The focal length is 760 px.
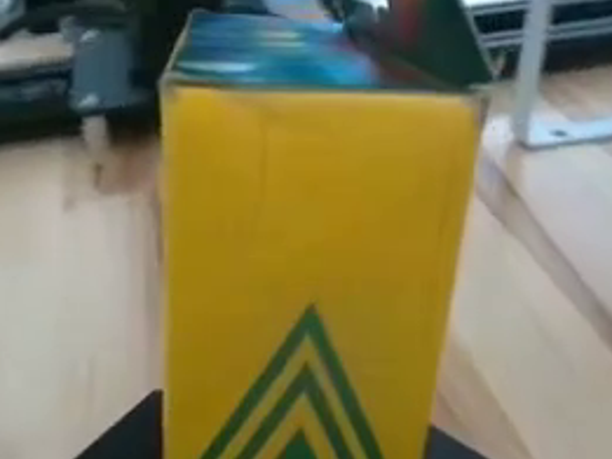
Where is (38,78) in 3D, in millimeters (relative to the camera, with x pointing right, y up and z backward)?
(-152, 86, -424)

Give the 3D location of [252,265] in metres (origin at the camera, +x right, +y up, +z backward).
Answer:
(-0.005, -0.003, -0.068)

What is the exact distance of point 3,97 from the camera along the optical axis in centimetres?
39.7

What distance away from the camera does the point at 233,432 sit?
0.239 ft

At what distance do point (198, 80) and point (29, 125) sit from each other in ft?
1.207

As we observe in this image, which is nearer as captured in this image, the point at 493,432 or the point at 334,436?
the point at 334,436

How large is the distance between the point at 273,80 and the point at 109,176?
319mm

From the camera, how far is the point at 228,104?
63 mm

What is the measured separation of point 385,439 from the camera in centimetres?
7.4

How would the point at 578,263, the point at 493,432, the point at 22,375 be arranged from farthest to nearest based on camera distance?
the point at 578,263 > the point at 22,375 > the point at 493,432

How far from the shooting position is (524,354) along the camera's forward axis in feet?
0.842

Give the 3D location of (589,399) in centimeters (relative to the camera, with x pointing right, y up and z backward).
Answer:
(8.5, -5.2, -23.9)

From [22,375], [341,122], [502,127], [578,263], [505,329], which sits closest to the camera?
[341,122]

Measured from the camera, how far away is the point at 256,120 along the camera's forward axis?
6.4 centimetres

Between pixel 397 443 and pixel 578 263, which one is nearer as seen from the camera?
pixel 397 443

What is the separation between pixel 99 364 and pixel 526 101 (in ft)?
0.764

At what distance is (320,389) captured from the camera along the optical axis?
7.2 cm

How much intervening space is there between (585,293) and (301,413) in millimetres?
234

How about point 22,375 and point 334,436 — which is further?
point 22,375

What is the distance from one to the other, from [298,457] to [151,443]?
18 mm

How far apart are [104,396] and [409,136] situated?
0.652ft

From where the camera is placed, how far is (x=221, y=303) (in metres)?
0.069

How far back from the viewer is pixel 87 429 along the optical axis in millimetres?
227
